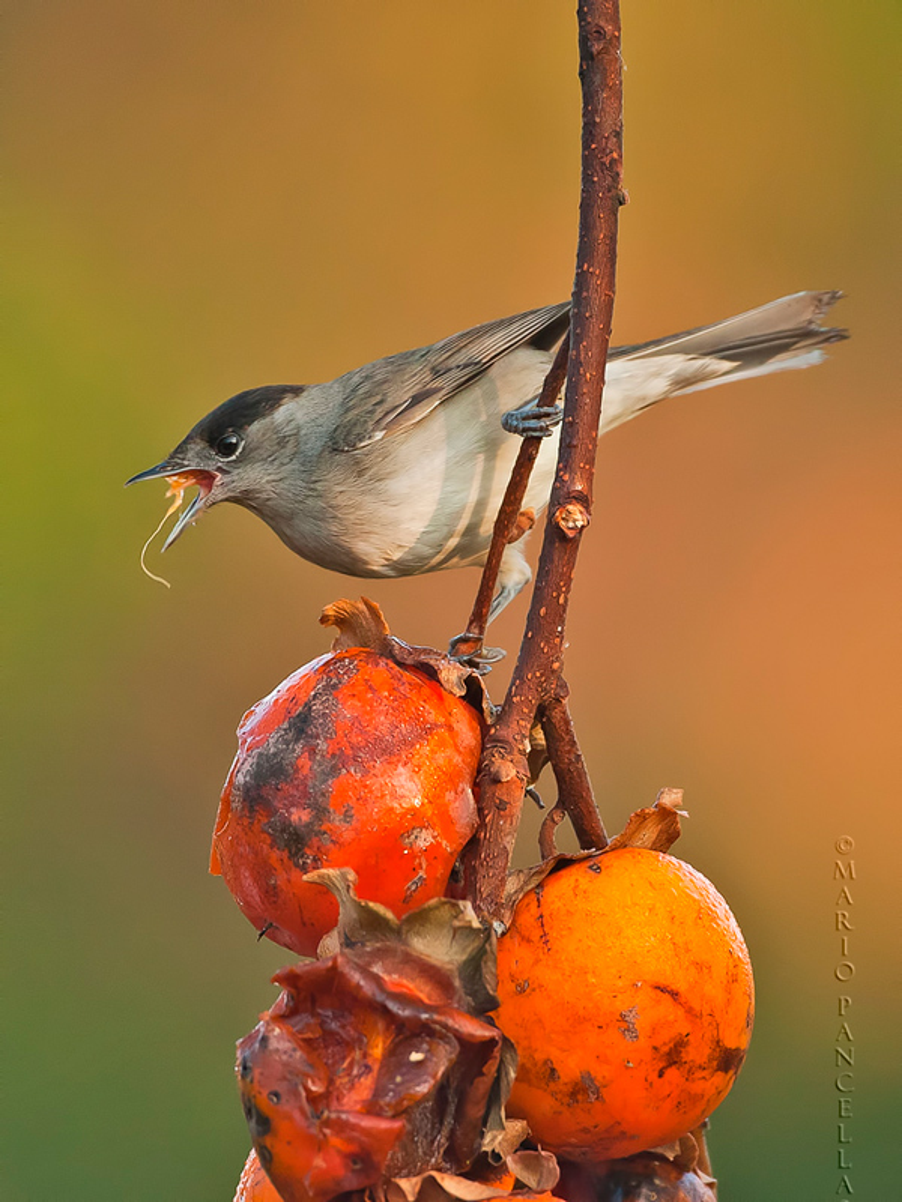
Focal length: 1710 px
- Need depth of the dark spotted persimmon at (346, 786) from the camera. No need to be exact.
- 33 cm.
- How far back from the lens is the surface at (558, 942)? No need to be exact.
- 33 cm.
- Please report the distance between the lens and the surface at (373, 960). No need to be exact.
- 31 cm.
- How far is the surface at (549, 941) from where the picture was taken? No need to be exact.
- 33 cm.
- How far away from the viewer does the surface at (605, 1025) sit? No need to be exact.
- 33 cm.
